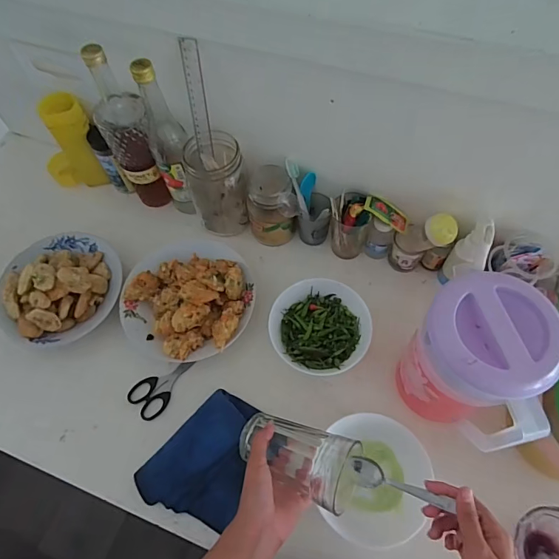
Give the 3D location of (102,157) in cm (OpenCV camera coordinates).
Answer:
(-29.8, -20.4, 69.9)

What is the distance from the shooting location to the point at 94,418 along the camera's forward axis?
1.943 ft

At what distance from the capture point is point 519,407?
0.390m

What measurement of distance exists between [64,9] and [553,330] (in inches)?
33.23

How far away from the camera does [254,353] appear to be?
614 mm

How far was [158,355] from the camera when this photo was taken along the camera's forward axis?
2.047ft

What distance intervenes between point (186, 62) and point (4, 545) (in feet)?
4.442

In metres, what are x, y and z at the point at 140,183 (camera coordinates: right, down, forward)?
(-0.234, -0.163, 0.703)

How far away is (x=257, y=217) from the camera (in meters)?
0.659

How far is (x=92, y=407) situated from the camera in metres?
0.600

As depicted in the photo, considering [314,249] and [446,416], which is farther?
[314,249]

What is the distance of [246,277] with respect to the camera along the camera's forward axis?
650 millimetres

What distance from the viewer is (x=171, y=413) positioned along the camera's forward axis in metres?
0.597

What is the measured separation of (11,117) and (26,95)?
65 millimetres

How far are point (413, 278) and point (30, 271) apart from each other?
0.591 meters

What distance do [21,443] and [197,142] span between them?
0.502 meters

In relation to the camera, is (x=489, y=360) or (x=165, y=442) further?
(x=165, y=442)

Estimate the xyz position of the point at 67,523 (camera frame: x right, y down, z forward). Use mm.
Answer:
(-613, 707, 1202)

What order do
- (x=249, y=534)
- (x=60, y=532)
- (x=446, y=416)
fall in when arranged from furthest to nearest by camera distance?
(x=60, y=532) → (x=446, y=416) → (x=249, y=534)

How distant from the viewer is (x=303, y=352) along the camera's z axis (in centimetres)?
59.3

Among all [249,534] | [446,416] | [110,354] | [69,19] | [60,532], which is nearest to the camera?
[249,534]

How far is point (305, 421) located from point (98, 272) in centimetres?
40.2

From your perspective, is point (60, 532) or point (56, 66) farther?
point (60, 532)
